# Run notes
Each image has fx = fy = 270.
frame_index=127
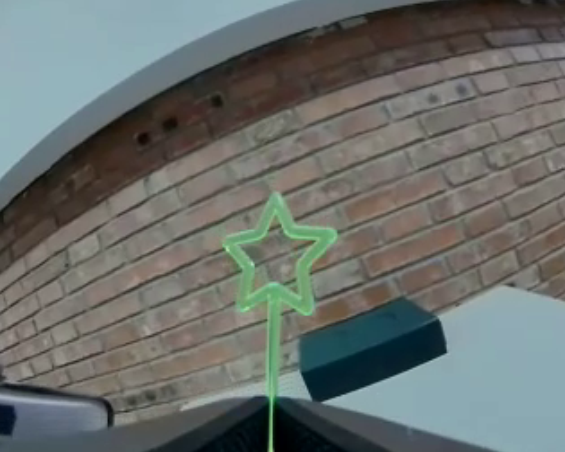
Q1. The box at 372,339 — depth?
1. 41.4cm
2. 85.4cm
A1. 1

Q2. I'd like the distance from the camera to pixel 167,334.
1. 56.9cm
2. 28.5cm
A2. 1

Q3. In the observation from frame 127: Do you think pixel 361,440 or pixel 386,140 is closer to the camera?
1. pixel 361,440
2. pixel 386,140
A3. 1

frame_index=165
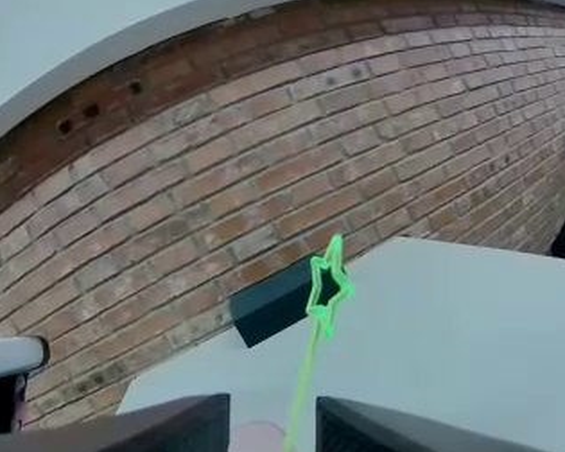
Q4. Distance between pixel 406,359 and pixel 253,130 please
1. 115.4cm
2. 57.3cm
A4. 2

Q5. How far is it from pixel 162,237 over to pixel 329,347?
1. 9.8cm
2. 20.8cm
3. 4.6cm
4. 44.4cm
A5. 4

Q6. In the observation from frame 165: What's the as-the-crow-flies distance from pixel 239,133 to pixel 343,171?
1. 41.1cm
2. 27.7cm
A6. 2

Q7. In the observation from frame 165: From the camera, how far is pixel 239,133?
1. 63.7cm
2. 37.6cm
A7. 1

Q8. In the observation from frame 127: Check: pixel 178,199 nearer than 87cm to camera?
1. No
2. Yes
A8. 2

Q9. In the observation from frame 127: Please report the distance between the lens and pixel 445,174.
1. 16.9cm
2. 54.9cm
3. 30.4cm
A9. 2

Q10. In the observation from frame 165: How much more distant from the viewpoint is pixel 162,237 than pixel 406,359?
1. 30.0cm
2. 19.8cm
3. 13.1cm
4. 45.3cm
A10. 1

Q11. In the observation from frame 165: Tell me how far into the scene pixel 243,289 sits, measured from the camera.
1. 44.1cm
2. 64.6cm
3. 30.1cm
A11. 2

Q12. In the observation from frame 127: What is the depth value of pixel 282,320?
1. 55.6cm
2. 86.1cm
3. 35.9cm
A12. 1

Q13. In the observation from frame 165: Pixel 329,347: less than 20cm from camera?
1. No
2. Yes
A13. 1

